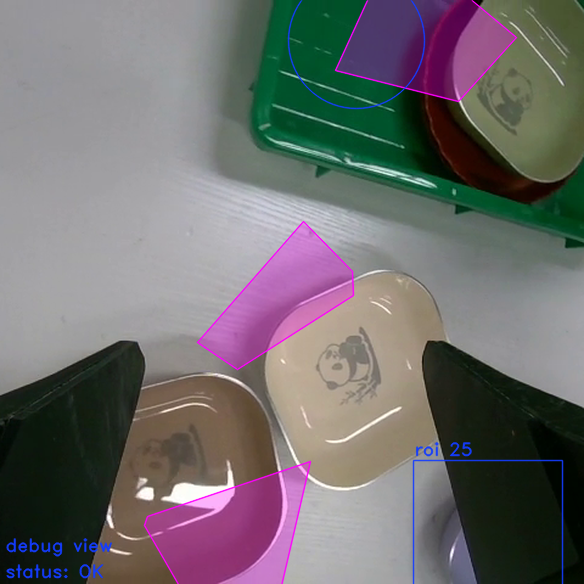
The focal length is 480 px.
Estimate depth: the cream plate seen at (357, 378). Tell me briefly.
37.3 cm from the camera.
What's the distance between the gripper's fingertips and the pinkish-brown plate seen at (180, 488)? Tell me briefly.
Estimated at 23.0 cm.
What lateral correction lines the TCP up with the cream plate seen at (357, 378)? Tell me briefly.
Around 5.2 cm right.
